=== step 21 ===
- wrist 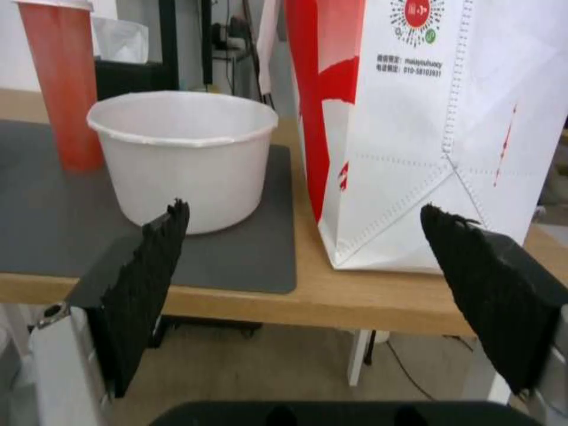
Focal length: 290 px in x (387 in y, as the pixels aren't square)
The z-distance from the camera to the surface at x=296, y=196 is 45.8 centimeters.
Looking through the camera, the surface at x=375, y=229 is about 29.5 centimeters away.
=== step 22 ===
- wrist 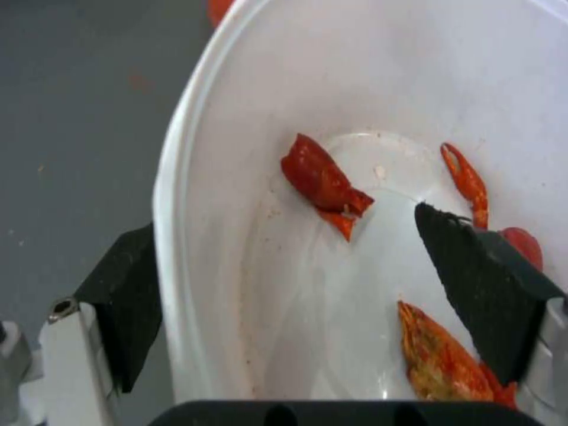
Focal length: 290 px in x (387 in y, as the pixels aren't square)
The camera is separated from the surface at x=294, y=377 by 15.6 centimeters.
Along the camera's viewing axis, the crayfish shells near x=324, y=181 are 16.9 centimeters out.
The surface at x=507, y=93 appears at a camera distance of 17.1 centimeters.
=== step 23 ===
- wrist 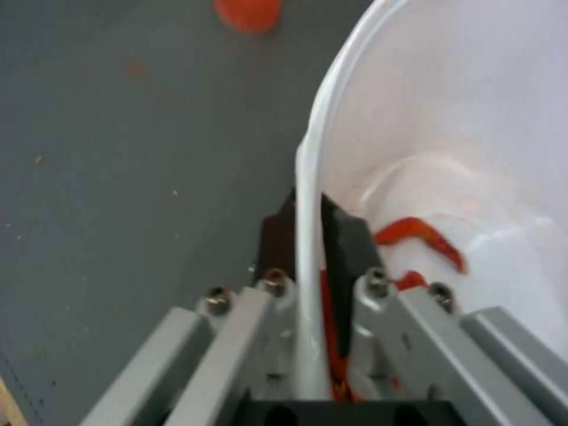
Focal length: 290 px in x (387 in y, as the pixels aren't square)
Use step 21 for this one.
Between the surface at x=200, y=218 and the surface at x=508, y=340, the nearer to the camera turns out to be the surface at x=508, y=340.
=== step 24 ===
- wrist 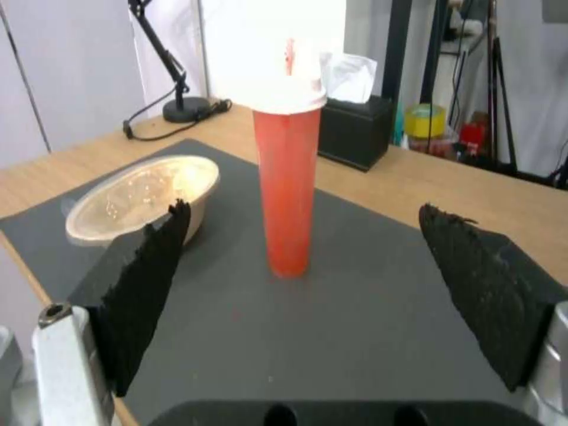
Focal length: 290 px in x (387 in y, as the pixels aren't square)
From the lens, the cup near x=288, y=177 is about 32.2 centimeters away.
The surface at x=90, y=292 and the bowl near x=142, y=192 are 41.4 centimeters apart.
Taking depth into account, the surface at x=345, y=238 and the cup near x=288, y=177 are 16.1 centimeters apart.
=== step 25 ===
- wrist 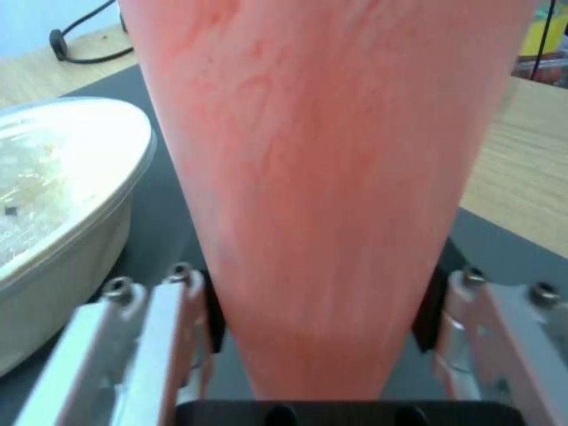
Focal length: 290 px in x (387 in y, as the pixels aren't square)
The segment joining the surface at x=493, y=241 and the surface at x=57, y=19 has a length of 111.8 centimeters.
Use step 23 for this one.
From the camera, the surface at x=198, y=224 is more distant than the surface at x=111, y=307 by 2.2 centimeters.
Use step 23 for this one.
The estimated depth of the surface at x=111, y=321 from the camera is 14.5 centimeters.
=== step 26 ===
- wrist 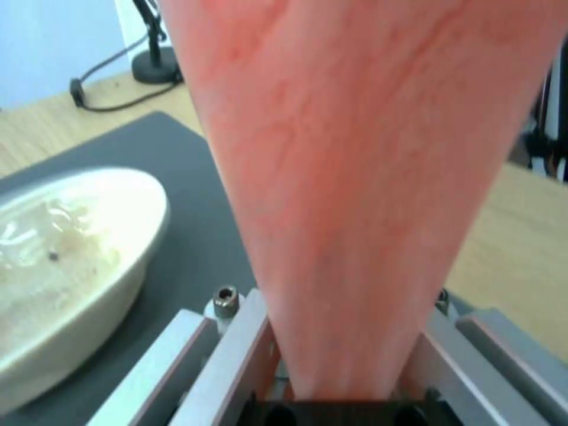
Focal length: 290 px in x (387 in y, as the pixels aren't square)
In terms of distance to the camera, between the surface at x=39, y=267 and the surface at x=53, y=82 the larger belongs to the surface at x=53, y=82.
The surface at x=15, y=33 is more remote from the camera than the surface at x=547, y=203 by 42.4 centimeters.
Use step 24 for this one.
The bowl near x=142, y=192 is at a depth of 45.1 centimeters.
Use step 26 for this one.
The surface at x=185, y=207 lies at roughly 35.8 centimeters from the camera.
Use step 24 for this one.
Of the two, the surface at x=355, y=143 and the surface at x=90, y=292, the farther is the surface at x=355, y=143.
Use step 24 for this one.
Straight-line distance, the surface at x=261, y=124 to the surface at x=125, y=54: 113.3 centimeters.
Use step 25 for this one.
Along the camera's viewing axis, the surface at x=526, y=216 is 23.0 centimeters out.
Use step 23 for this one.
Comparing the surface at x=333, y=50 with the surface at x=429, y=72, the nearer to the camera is the surface at x=429, y=72.
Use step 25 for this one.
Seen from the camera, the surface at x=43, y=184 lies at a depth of 21.1 centimeters.
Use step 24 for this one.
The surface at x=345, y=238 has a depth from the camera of 44.4 centimeters.
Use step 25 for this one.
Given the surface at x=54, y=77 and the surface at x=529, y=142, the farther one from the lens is the surface at x=54, y=77.
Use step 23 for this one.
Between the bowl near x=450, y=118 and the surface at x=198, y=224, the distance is 16.1 centimeters.
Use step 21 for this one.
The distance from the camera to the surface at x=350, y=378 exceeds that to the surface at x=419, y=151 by 86.9 centimeters.
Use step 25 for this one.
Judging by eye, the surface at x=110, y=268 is 20.2 centimeters from the camera.
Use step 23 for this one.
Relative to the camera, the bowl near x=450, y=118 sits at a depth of 17.8 centimeters.
